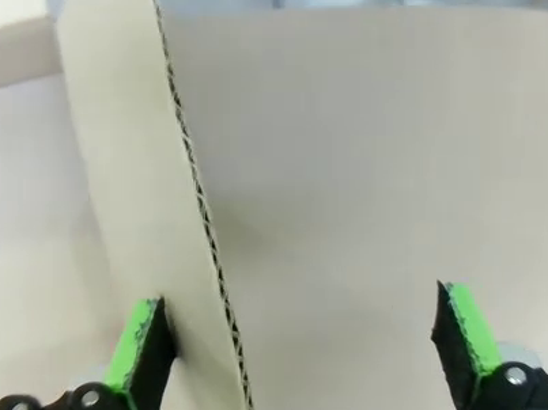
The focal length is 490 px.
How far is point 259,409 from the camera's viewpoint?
34.9 centimetres

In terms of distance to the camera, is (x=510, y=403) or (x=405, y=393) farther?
(x=405, y=393)

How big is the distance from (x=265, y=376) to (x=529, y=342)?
25.4 centimetres

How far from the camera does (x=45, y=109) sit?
286mm

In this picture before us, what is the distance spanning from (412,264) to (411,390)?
109 millimetres

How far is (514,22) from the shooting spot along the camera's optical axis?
0.386 meters

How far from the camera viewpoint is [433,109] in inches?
14.49

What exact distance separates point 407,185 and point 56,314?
266mm

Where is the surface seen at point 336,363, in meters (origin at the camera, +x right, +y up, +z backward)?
(0.047, -0.120, -0.363)

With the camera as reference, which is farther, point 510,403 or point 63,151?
point 63,151

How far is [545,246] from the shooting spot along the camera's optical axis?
40.9 cm

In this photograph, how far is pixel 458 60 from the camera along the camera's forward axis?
1.219 ft

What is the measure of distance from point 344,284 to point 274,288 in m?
0.054

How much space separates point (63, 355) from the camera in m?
0.300

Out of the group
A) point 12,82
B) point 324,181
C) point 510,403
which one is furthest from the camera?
point 324,181

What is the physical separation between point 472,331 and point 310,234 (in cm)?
23.3

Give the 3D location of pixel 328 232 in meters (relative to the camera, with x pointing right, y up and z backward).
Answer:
(0.039, -0.020, -0.352)

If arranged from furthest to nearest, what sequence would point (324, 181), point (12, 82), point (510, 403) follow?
1. point (324, 181)
2. point (12, 82)
3. point (510, 403)

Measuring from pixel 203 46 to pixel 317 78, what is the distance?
83 mm

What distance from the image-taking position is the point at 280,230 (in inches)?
13.52

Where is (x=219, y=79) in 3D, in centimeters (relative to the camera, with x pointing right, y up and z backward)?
(-3.7, 8.4, -32.4)

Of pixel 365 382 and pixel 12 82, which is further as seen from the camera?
pixel 365 382

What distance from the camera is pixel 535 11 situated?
392mm
